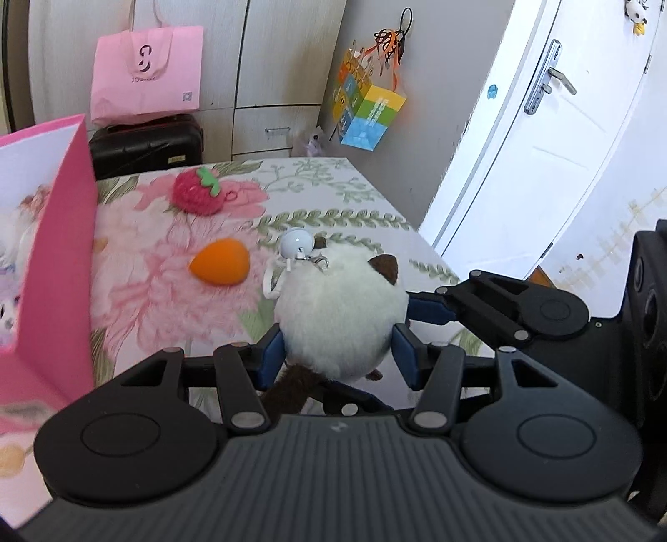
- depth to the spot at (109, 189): 0.304 metres.
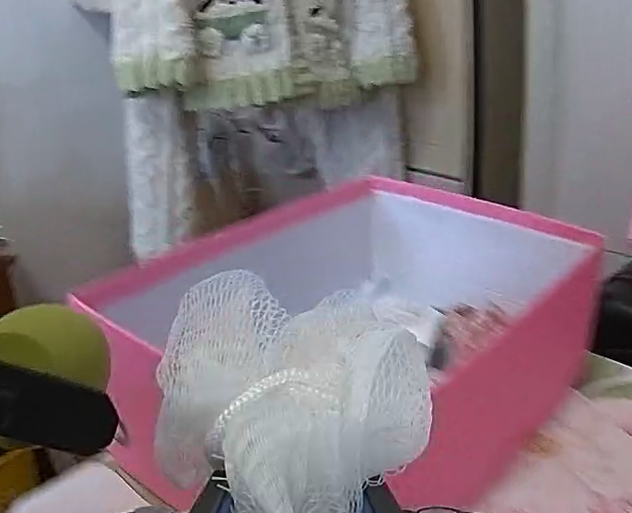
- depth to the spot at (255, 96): 1.079 metres.
